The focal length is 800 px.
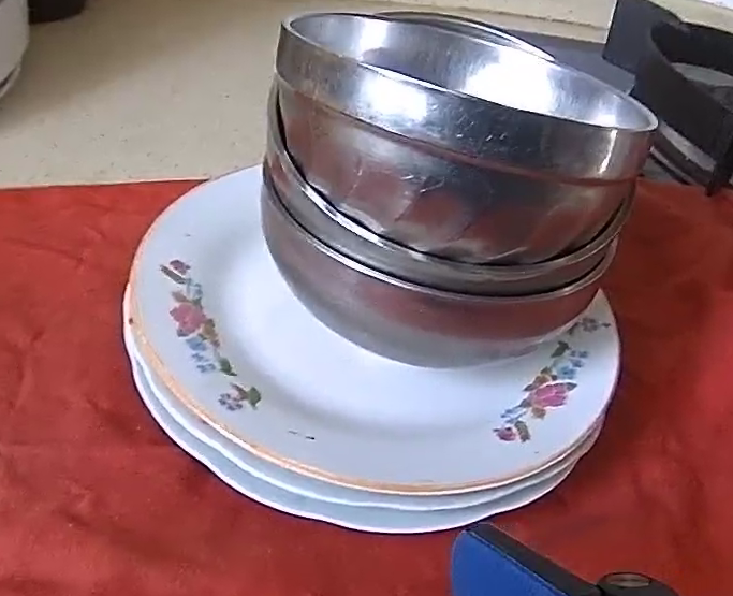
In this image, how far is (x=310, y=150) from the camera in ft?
0.80

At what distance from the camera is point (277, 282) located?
326mm

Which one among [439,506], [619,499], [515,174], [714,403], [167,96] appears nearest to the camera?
[515,174]

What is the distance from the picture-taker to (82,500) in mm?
260

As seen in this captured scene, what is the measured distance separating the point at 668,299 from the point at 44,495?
32.2 centimetres

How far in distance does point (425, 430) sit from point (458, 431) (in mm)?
12

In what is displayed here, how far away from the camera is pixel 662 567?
287 millimetres

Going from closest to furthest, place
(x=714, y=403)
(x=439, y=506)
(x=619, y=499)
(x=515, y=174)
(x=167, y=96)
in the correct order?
(x=515, y=174) < (x=439, y=506) < (x=619, y=499) < (x=714, y=403) < (x=167, y=96)

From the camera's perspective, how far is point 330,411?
282 mm

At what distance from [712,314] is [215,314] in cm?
26.2

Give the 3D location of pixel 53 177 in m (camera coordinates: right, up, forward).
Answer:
(-0.170, 0.068, 0.414)

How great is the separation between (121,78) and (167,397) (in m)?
0.32

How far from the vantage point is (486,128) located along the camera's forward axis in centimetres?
21.6

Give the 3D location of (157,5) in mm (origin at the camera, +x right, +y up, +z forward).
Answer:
(-165, 244, 619)

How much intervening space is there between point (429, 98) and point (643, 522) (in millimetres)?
192

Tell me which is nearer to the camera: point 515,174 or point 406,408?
point 515,174

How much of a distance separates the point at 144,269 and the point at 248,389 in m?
0.07

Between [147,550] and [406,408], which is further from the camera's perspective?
[406,408]

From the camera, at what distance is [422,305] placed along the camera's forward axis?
25.2 cm

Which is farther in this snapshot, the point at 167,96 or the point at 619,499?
the point at 167,96

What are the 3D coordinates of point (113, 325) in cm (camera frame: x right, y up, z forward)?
(-10.7, -1.2, 32.8)

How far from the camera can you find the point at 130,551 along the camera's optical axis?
249mm

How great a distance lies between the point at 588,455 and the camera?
322mm
